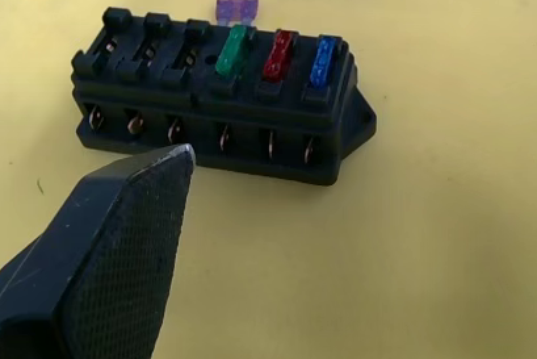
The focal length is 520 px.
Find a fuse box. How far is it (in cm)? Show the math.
Pixel: (264, 103)
Edges: (73, 76), (375, 116)
Span in pixels = sqrt((375 - 73)**2 + (116 - 76)**2) = 305 px
Actual span ~ 10.2 cm
Distance from the camera = focal length * actual span / span in pixels = 520 * 10.2 / 305 = 17.4 cm
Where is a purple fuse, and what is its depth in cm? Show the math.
Pixel: (235, 9)
Edges: (215, 10), (256, 10)
Span in pixels = 256 - 215 = 41 px
Actual span ~ 1.8 cm
Distance from the camera = focal length * actual span / span in pixels = 520 * 1.8 / 41 = 22.8 cm
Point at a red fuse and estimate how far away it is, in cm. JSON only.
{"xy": [276, 69], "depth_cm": 16.3}
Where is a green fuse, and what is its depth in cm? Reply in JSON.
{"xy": [235, 49], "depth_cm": 16.8}
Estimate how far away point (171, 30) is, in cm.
18.4
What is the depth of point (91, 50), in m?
0.179
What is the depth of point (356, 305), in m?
0.144
